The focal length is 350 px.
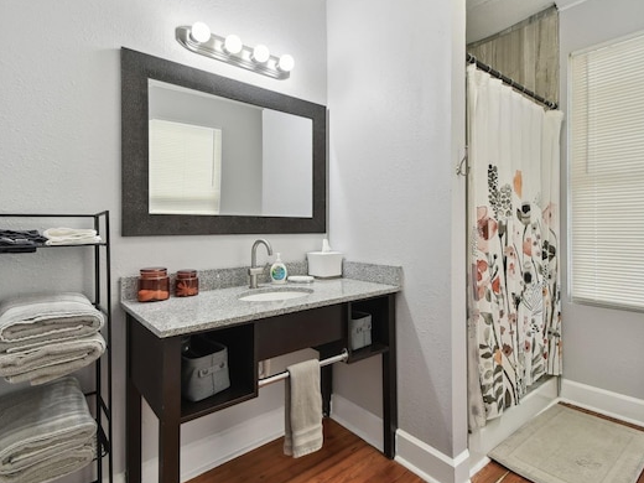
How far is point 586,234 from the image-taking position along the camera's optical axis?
2.19m

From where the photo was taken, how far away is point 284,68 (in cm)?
185

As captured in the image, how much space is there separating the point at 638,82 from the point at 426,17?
1439 mm

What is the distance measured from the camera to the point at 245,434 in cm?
181

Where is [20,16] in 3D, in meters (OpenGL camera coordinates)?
(-1.09, 0.81, -1.27)

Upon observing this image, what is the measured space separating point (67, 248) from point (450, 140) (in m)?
1.59

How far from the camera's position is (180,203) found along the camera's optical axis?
1622mm

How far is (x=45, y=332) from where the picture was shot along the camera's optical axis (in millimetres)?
1054

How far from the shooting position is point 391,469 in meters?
1.64

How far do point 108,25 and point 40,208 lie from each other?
0.79m

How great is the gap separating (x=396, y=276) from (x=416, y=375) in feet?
1.54

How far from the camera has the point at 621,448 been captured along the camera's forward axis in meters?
1.73

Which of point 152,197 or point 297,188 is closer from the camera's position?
point 152,197

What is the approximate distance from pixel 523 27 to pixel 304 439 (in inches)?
117

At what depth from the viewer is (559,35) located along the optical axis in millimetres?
2284

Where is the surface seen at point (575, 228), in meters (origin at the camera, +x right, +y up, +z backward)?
(1.65, 0.09, -2.24)

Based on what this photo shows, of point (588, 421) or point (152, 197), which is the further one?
point (588, 421)

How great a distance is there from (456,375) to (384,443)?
0.55m

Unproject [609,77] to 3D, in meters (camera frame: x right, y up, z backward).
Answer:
(1.76, 1.00, -2.07)

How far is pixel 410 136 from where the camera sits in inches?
64.5

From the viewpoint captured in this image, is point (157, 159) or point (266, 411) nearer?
point (157, 159)
